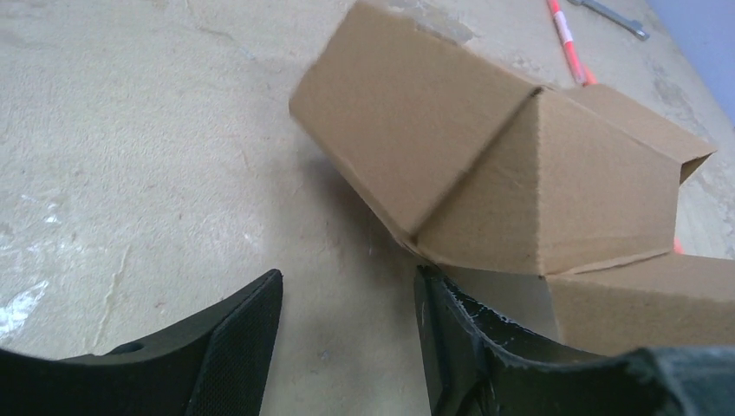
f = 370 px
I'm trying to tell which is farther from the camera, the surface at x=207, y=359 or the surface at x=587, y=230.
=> the surface at x=587, y=230
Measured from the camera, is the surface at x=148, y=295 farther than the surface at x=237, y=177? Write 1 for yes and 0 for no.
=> 0
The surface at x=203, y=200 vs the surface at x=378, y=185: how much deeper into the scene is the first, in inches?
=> roughly 1.5 inches
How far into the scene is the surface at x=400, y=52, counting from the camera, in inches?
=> roughly 4.9 inches
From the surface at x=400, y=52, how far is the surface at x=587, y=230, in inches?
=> roughly 3.2 inches
